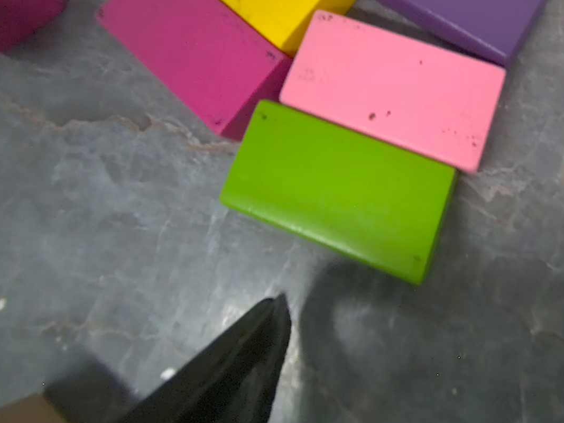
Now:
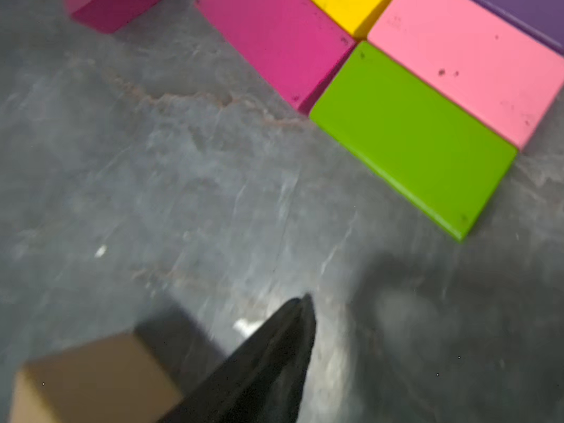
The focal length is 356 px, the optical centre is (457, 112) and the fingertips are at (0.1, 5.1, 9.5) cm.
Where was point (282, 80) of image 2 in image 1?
[202, 101]
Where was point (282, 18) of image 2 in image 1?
[200, 31]
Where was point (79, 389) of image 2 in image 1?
out of view
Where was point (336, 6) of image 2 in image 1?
[262, 16]
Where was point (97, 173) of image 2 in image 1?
out of view
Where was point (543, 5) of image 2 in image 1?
[487, 13]
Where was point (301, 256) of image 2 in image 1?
[235, 293]
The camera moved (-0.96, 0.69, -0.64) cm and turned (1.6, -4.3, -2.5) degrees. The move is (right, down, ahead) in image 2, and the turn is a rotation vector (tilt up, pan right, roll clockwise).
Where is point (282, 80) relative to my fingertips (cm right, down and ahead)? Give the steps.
Same point in image 1: (202, 101)
Lens distortion: small
With the camera's turn undone = (202, 101) rotated by (-1.6, 4.3, 2.5) degrees = (241, 101)
Shift in x = 241 − 282 = -41 px
Pixels from centre = 241 − 457 = -216 px
Depth = (focal length × move right − pixels from centre × move ahead) ÷ shift = (356 × (-0.96) − (-216) × (-0.64)) ÷ (-41) = (-341.76 − 138.24) ÷ (-41) = -480 ÷ (-41) = 11.7 cm
Right of the camera = (x − centre x) × depth ÷ focal length = (282 − 457) × 11.7 ÷ 356 = -5.8 cm
Down from the camera = (y − centre y) × depth ÷ focal length = (80 − 112) × 11.7 ÷ 356 = -1.1 cm
From the fingertips = (right, down, depth) − fingertips = (-5.8, -1.1, 11.7) − (0.1, 5.1, 9.5) = (-5.9, -6.2, 2.2) cm
Between the fingers? no
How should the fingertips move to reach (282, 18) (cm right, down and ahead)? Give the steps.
Same point in image 1: (200, 31)
Lens distortion: small
With the camera's turn undone = (200, 31) rotated by (-1.6, 4.3, 2.5) degrees = (243, 35)
Shift in x = 243 − 282 = -39 px
Pixels from centre = 243 − 457 = -214 px
Depth = (focal length × move right − pixels from centre × move ahead) ÷ shift = (356 × (-0.96) − (-214) × (-0.64)) ÷ (-39) = (-341.76 − 136.96) ÷ (-39) = -478.72 ÷ (-39) = 12.3 cm
Right of the camera ≈ -6.1 cm
Down from the camera ≈ -3.0 cm
From the fingertips = (right, down, depth) − fingertips = (-6.1, -3.0, 12.3) − (0.1, 5.1, 9.5) = (-6.2, -8.1, 2.8) cm
Between the fingers? no
